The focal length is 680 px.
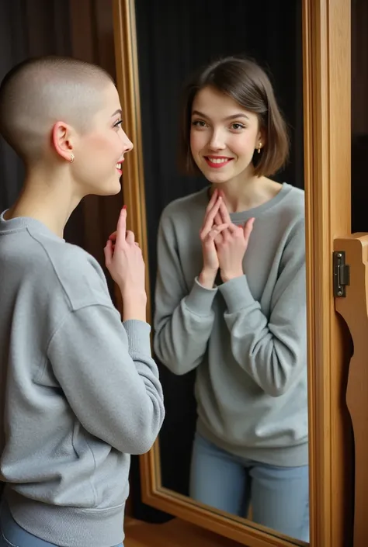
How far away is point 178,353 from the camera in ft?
5.53

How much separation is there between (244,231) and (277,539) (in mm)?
732

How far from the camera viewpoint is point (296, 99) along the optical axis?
4.73 feet

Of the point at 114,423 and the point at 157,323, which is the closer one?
the point at 114,423

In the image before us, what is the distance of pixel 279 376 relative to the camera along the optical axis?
1.52 m

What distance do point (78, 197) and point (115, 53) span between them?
747mm

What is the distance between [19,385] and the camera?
3.19 ft

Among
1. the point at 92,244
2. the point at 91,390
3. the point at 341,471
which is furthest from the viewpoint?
the point at 92,244

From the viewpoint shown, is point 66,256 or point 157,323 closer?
point 66,256

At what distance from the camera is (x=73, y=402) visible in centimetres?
98

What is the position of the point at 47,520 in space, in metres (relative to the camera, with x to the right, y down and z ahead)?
(-0.21, 0.39, 1.06)

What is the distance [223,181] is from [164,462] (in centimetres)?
79

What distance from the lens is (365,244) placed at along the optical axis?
4.57 feet

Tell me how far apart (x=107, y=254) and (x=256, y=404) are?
1.90 ft

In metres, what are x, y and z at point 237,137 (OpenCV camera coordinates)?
(0.12, -0.30, 1.50)

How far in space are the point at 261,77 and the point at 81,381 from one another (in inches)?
33.6

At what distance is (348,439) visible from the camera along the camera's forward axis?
153 cm

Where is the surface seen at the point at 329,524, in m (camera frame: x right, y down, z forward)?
(0.32, 0.56, 1.51)

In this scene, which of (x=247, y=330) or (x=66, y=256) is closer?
(x=66, y=256)

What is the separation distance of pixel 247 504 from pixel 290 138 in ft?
2.94

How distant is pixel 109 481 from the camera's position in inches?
41.9

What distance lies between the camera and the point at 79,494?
40.4 inches

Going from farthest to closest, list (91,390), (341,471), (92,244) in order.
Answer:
(92,244) > (341,471) > (91,390)
